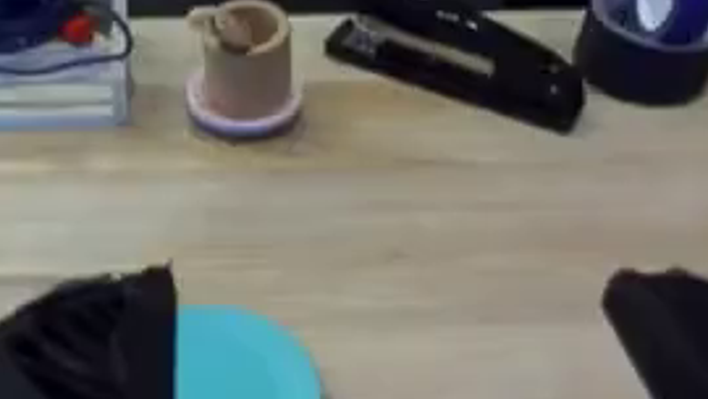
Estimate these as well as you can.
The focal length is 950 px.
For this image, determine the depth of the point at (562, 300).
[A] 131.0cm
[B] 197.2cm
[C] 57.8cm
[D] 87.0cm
[C] 57.8cm
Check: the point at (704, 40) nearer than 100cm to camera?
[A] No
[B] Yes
[B] Yes
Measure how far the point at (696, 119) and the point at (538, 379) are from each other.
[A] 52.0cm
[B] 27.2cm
[B] 27.2cm
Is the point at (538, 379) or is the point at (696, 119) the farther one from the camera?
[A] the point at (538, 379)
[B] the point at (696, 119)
[B] the point at (696, 119)
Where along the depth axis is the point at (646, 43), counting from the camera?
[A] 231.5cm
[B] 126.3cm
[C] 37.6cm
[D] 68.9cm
[D] 68.9cm
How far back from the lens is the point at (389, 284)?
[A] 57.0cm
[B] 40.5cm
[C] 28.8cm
[A] 57.0cm
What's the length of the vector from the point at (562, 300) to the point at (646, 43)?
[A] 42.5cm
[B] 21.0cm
[B] 21.0cm
